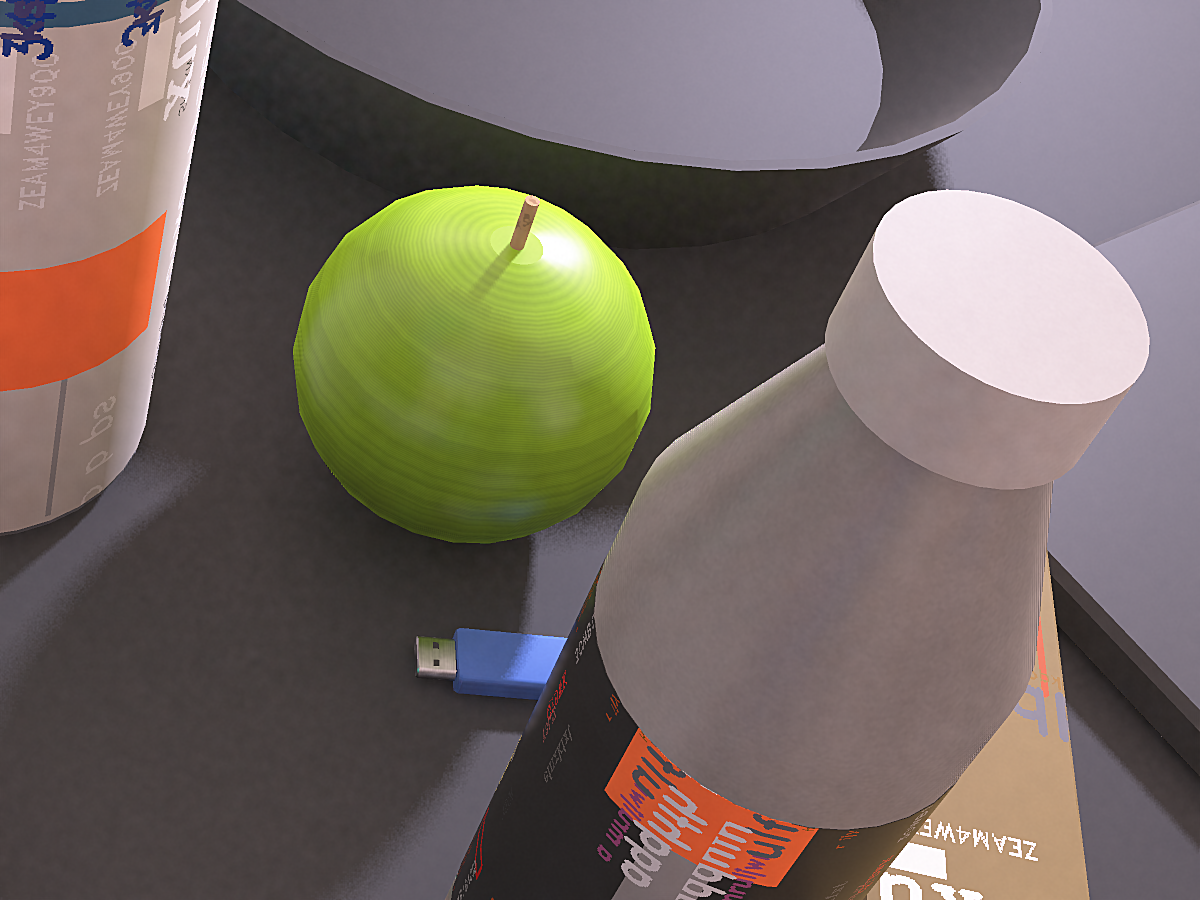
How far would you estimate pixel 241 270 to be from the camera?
1.252ft

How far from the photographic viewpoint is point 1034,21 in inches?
17.60

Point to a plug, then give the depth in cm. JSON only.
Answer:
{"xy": [489, 662], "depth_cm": 33.0}

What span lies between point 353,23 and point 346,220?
6.3 cm

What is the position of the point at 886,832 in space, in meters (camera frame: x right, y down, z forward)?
(0.034, 0.045, 0.224)

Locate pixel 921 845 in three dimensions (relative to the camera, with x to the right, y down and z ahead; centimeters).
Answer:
(4.6, 5.7, 27.5)

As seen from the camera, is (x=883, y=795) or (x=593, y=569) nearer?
(x=883, y=795)

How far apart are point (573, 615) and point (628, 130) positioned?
0.141m

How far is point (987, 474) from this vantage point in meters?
0.189

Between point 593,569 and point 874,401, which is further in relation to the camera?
point 593,569

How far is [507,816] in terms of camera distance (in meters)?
0.258

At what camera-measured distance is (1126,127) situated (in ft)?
1.682

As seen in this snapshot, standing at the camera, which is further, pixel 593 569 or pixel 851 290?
pixel 593 569

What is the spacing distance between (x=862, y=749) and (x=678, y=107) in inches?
10.69

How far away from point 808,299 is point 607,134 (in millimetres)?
61

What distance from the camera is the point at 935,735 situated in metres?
0.209

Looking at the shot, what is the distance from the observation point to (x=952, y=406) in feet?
0.602

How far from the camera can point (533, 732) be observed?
251mm
